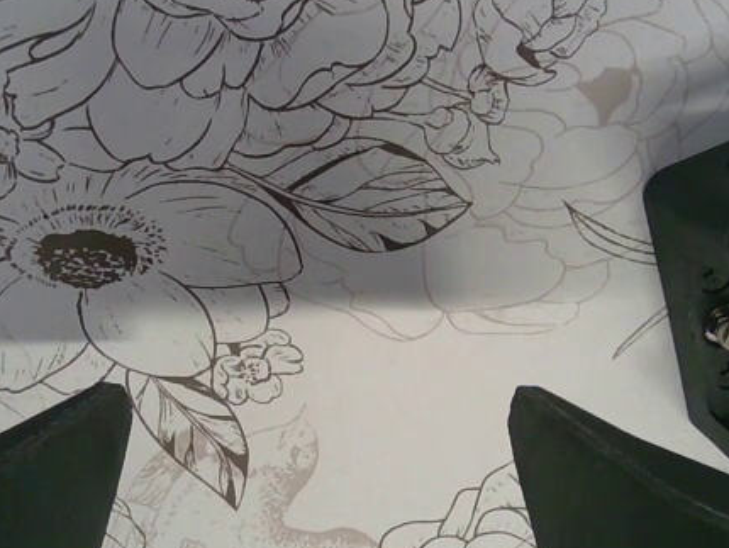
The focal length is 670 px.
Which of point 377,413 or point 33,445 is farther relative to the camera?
point 377,413

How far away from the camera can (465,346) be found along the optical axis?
18.0 centimetres

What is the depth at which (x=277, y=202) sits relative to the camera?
159 mm

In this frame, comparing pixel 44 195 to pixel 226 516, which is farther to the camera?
pixel 226 516

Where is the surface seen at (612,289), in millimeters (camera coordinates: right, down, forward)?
(66, 4, 181)

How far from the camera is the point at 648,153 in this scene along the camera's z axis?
0.169 metres

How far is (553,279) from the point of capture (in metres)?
0.177

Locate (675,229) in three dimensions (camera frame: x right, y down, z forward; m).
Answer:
(0.073, -0.010, 0.162)

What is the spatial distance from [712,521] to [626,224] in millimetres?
114

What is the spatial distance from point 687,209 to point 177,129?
0.383 feet

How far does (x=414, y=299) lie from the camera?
173 mm

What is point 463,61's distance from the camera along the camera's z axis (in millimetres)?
155

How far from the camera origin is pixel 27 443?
0.101 meters

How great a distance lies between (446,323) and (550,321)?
2.9 cm

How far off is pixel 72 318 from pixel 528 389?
0.359 feet

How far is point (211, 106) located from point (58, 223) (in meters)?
0.045

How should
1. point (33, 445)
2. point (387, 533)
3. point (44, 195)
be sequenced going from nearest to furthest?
1. point (33, 445)
2. point (44, 195)
3. point (387, 533)

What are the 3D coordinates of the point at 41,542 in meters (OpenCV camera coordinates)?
(-0.053, 0.044, 0.103)

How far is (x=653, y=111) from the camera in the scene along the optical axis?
0.544ft

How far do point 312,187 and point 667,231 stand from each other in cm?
8.7

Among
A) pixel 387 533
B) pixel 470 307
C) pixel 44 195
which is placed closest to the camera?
pixel 44 195

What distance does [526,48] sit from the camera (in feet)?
0.512
